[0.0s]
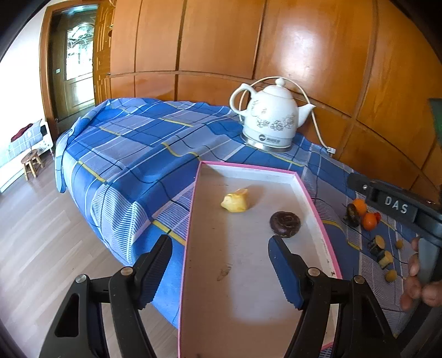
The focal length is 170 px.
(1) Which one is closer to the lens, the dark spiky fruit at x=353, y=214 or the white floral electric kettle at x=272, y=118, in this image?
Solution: dark spiky fruit
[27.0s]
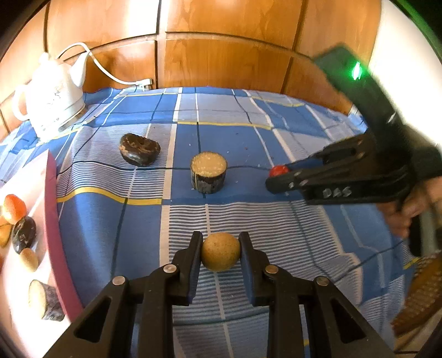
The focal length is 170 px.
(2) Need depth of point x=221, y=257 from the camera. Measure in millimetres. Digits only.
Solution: 98
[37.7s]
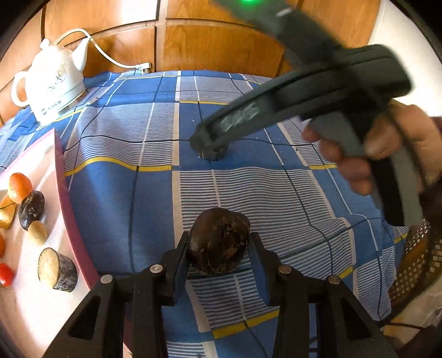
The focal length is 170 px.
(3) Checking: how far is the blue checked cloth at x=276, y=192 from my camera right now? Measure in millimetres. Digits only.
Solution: 175
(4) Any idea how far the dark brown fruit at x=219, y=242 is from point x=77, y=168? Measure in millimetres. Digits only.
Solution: 179
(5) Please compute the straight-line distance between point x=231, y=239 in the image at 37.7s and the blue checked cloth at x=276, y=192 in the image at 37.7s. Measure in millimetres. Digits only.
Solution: 97
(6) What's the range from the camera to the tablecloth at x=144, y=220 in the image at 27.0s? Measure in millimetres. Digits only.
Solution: 139
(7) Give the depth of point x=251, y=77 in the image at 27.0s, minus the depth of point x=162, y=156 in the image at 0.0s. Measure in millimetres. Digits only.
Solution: 77
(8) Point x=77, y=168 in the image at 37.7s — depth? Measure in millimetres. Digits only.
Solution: 142
